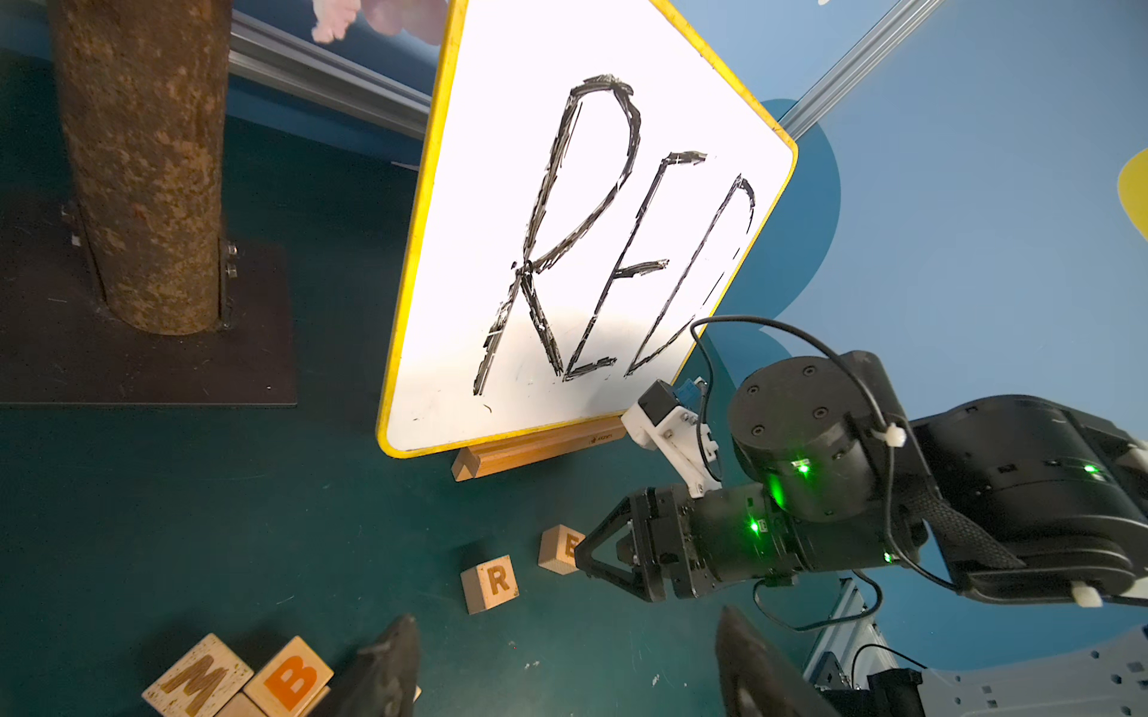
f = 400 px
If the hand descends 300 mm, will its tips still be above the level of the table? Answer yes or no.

No

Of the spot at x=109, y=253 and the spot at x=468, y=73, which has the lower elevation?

The spot at x=109, y=253

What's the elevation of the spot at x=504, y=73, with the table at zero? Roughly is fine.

242 mm

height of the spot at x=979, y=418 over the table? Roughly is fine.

302 mm

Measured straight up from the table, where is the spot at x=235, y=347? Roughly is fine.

0 mm

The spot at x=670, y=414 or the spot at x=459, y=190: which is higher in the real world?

The spot at x=459, y=190

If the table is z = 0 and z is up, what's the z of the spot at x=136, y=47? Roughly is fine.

179 mm

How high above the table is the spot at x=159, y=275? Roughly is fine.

64 mm

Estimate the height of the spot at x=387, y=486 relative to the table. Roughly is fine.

0 mm

